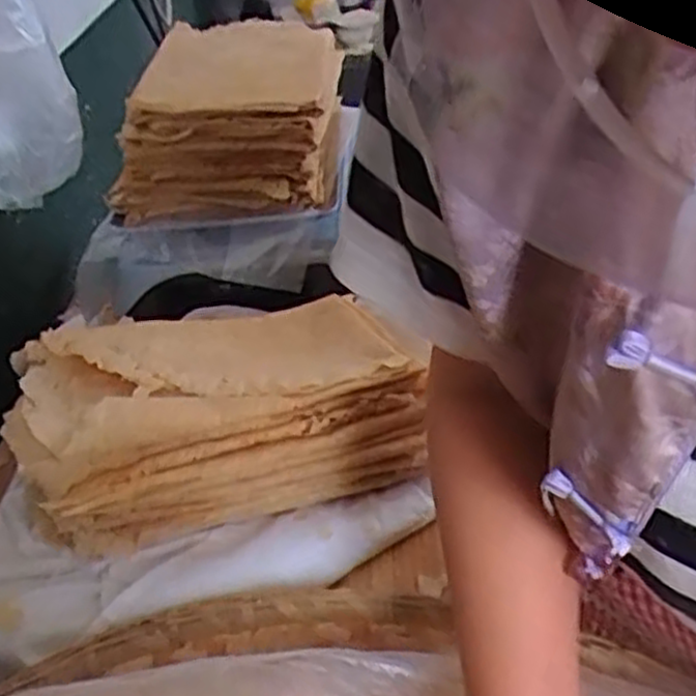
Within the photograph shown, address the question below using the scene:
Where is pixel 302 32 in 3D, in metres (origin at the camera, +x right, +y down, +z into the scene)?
(-0.054, -0.377, 0.974)

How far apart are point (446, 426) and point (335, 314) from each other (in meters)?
0.324

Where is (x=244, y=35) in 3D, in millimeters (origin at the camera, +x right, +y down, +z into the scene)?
(-122, -368, 957)

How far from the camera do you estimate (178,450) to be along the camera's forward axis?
561 mm

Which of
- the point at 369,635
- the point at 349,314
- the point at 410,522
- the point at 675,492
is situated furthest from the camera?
the point at 349,314

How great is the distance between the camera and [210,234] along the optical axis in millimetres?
795

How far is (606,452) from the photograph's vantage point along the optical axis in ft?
0.968

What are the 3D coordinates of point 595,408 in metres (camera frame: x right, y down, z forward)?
(0.088, 0.022, 0.289)

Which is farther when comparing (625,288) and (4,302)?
(4,302)

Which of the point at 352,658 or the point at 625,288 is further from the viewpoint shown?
the point at 352,658

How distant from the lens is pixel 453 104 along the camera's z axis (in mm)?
268

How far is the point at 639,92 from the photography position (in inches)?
9.12

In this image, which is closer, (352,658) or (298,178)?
(352,658)

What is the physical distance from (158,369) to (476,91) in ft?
1.407

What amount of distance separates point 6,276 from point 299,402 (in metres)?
0.532

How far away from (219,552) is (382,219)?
0.304m

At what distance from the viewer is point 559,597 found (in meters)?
0.412

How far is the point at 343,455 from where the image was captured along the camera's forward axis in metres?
0.599

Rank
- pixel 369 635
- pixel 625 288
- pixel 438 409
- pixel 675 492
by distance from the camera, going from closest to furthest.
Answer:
pixel 625 288 → pixel 675 492 → pixel 438 409 → pixel 369 635

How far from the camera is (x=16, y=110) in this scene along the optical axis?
620 millimetres

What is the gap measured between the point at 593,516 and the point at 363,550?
285mm

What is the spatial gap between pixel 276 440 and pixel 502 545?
219 mm

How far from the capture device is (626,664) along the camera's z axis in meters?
0.473
